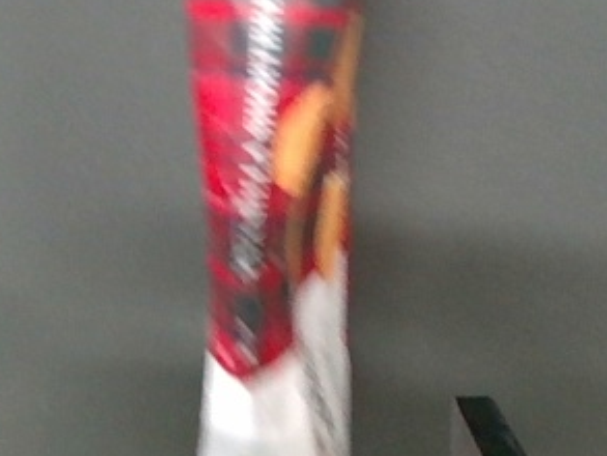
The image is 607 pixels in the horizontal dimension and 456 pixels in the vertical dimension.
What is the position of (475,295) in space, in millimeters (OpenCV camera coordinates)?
(64, 24, 308)

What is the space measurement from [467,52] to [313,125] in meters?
0.11

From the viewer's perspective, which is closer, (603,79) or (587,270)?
(603,79)

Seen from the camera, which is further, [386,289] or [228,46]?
[386,289]

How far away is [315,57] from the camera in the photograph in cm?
18.2

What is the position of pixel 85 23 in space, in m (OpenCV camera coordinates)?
(-0.078, -0.073, 0.280)

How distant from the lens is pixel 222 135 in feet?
0.60

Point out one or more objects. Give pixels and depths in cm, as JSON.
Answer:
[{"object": "carton", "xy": [272, 264], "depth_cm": 19.1}]

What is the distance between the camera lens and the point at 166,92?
0.29 metres

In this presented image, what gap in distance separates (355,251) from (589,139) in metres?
0.09

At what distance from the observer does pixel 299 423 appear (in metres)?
0.21

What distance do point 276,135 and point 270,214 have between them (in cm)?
1.8

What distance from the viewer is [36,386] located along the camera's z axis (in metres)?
0.32

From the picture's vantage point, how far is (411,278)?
306 mm

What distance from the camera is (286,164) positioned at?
7.30 inches

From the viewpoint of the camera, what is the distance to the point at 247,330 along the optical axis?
0.19m

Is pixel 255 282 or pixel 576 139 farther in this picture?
pixel 576 139

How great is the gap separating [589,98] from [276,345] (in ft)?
0.52
